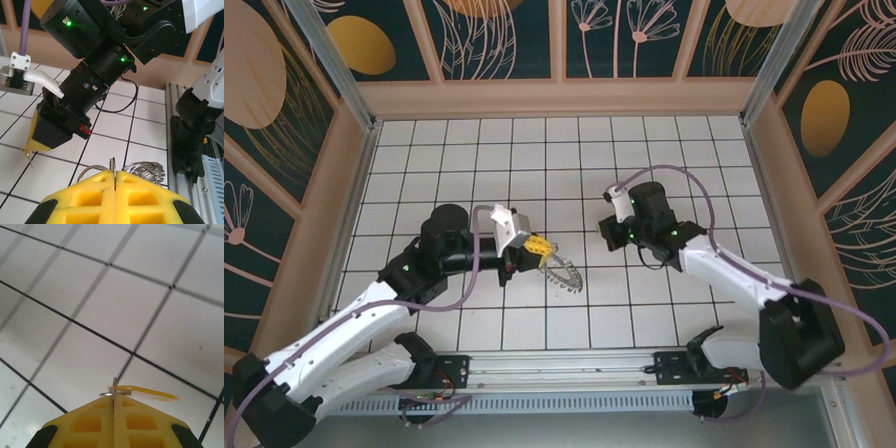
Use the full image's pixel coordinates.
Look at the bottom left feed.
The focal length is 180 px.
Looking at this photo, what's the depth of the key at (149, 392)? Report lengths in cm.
about 20.2 centimetres
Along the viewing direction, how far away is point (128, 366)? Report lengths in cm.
about 21.6 centimetres
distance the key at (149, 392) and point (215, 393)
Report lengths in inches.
about 2.6 inches
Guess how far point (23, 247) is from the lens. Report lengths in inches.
about 13.1 inches
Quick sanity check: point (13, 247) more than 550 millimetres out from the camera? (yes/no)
no
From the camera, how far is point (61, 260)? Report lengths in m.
about 0.300 metres
